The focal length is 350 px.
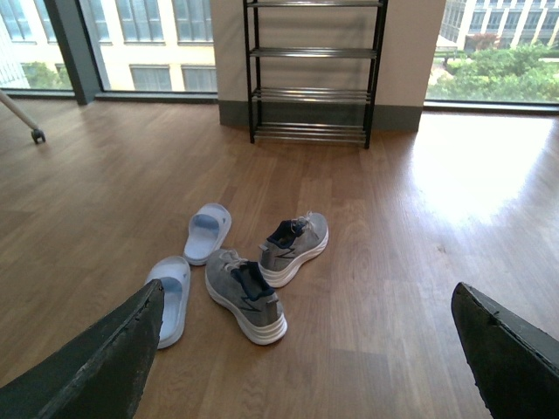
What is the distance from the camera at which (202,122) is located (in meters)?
1.782

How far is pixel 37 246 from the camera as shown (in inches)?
35.77

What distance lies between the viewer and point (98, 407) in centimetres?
7.0

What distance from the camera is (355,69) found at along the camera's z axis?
1.526 meters

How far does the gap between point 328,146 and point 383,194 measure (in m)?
0.448

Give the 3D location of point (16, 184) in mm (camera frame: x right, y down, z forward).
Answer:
(-914, -101, 1195)

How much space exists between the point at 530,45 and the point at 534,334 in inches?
91.82

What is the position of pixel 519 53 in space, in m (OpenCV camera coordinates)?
(1.277, -0.855, 1.837)

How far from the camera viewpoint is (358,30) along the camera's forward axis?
1.425 meters

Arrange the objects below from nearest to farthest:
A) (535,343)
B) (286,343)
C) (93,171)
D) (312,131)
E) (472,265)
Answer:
(535,343)
(286,343)
(472,265)
(93,171)
(312,131)

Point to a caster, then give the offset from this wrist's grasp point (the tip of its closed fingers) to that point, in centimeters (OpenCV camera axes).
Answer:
(37,137), offset (-110.5, -36.9, 146.3)

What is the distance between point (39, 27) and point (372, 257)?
2.445 meters

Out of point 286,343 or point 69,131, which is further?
point 69,131

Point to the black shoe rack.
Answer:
(313, 70)

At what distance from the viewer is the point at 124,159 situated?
139.4cm

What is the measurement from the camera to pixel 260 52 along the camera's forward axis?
1.425 metres

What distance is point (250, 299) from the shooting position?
65.8 centimetres

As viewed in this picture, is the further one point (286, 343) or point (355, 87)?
point (355, 87)

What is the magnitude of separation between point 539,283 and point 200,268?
796 millimetres
